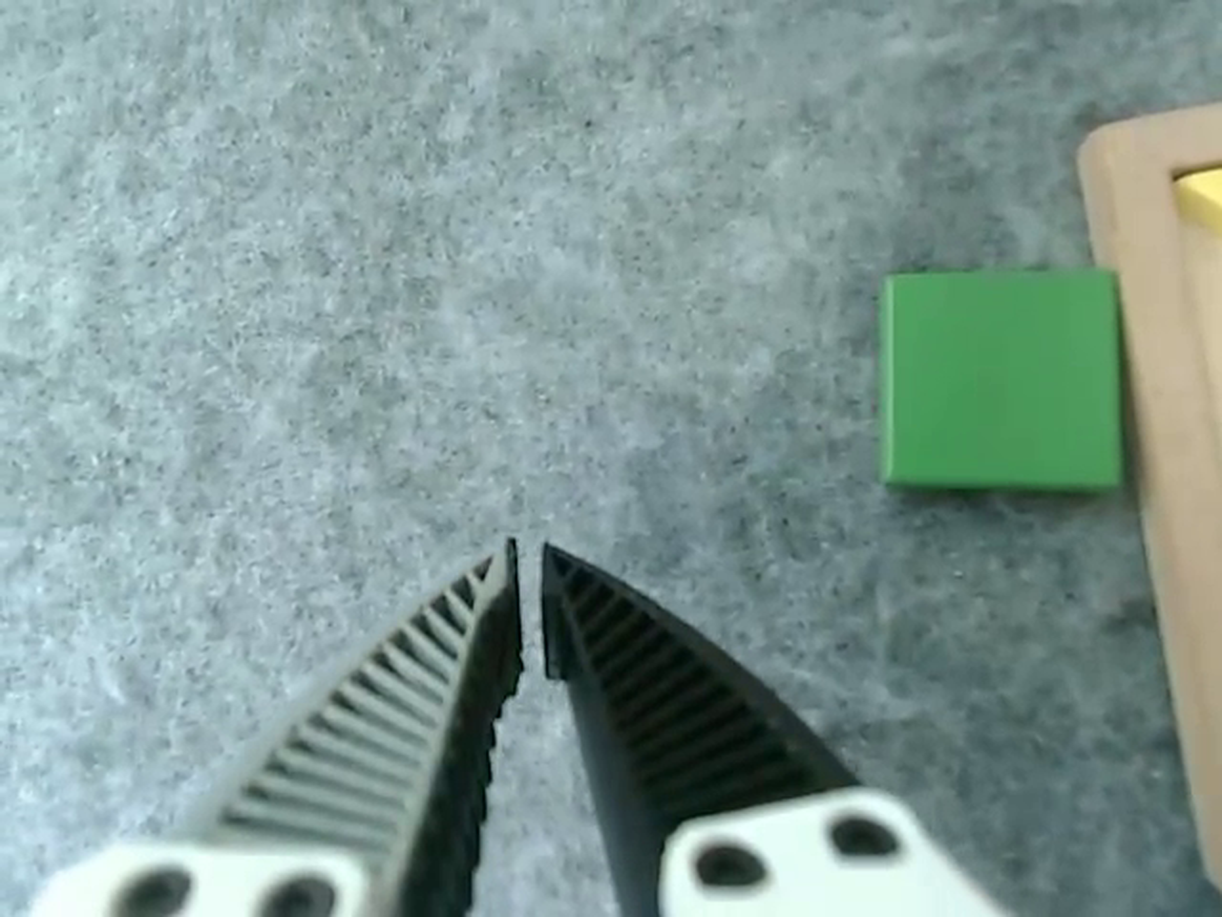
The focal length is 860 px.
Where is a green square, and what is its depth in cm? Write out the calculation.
Position in the image: (997, 379)
Edges: (1002, 272), (1002, 488)
Apparent span = 488 − 272 = 216 px
True span ≈ 3.3 cm
Depth = focal length × true span / apparent span = 860 × 3.3 / 216 = 13.1 cm
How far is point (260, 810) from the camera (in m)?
0.084
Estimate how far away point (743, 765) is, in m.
0.088
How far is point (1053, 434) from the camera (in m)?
0.129
